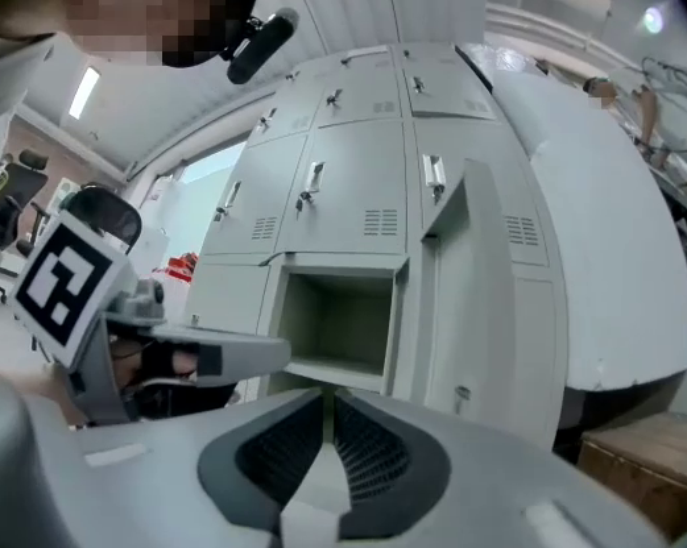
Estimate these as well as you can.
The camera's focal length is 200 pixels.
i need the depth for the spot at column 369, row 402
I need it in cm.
8.2 centimetres
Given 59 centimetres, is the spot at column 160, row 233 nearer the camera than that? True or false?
false
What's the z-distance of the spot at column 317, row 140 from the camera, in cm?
54.3 centimetres
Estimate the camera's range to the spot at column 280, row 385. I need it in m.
0.396 metres
